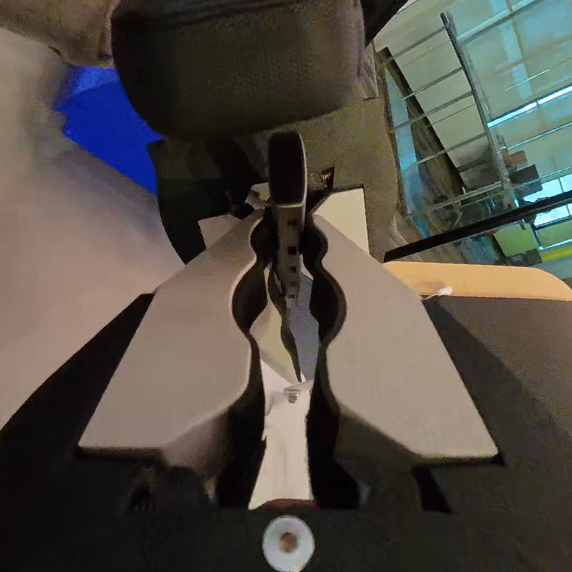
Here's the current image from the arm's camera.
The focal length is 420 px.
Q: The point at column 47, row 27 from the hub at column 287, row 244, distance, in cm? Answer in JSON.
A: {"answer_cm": 20}
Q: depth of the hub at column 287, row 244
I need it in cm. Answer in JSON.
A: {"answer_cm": 12}
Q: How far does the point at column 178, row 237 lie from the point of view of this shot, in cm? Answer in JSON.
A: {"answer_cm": 17}
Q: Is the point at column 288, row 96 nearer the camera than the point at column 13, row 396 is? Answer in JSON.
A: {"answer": true}
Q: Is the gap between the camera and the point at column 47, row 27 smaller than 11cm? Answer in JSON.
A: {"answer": false}
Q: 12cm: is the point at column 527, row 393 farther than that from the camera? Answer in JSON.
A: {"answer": false}
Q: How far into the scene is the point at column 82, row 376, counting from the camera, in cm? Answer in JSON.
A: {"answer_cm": 8}
